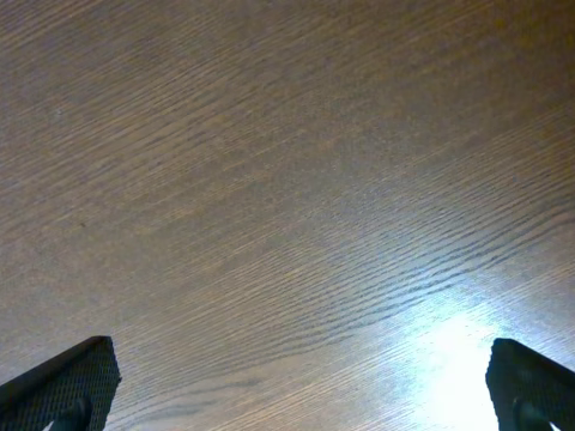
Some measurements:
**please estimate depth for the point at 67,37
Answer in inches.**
roughly 9.6 inches

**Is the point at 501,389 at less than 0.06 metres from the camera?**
nope

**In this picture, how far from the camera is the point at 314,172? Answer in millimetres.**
roughly 265 millimetres

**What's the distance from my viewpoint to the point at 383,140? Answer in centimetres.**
roughly 26.3 centimetres

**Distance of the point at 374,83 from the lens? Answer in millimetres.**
roughly 256 millimetres

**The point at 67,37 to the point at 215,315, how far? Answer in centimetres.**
roughly 20.5 centimetres

